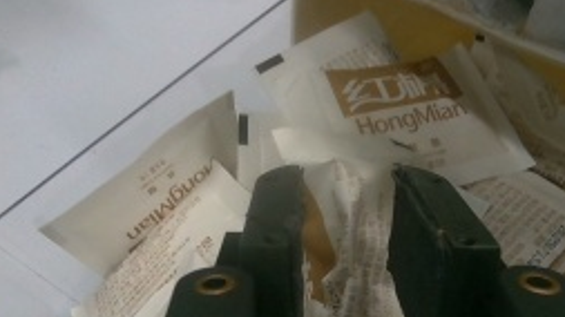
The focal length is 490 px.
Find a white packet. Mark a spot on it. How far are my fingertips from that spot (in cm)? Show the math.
Where the fingertips would meet: pixel (341, 200), depth ≈ 11.2 cm
White packet: pixel (101, 228), depth ≈ 14.4 cm
Forward = object depth − fingertip depth = 14.4 − 11.2 = 3.2 cm
Right of the fingertips ≈ -6.9 cm
Down from the fingertips ≈ 1.1 cm
Total distance = √(forward² + right² + down²) = √(3.2² + (-6.9)² + 1.1²) = 7.7 cm
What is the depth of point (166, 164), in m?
0.15
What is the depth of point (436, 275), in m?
0.07
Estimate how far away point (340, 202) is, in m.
0.09
